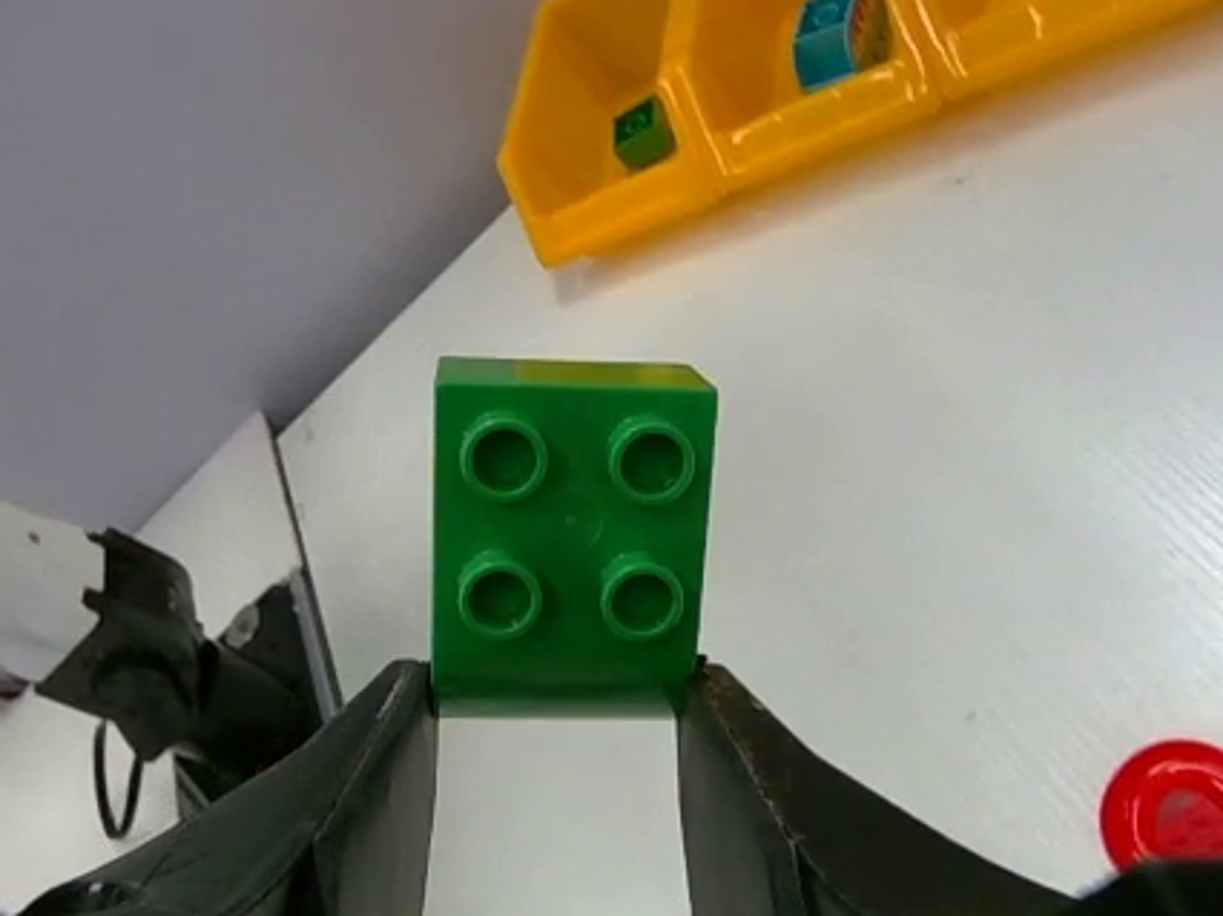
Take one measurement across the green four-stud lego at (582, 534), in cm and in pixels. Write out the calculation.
Physical size ≈ 3.1 cm
Edges: (435, 532), (705, 536)
Apparent size = sqrt((705 - 435)^2 + (536 - 532)^2) = 270 px
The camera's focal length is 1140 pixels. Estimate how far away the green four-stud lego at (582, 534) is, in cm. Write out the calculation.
Distance = focal length * physical size / apparent size = 1140 * 3.1 / 270 = 13.1 cm
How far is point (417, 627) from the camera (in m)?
0.621
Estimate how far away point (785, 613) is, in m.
0.470
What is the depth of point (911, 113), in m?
0.526
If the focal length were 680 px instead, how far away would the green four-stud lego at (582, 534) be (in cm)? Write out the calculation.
Distance = focal length * physical size / apparent size = 680 * 3.1 / 270 = 7.8 cm
